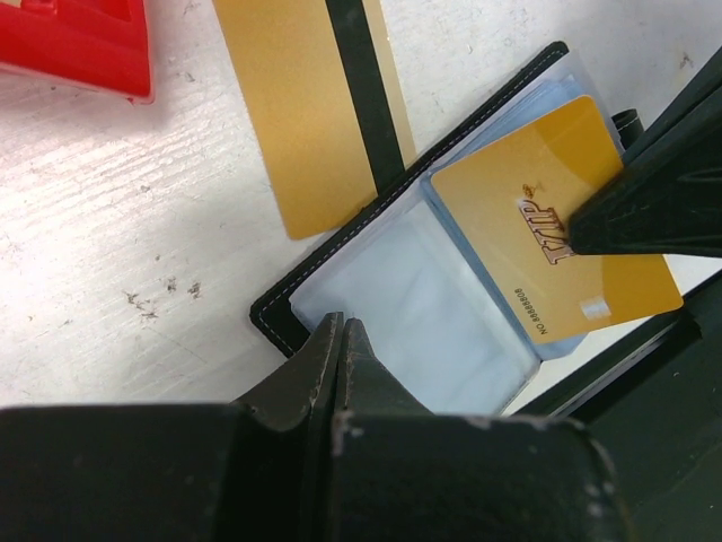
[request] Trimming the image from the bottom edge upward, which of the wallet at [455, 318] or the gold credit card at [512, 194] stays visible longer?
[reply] The gold credit card
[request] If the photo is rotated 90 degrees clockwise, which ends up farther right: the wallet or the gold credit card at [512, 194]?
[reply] The gold credit card
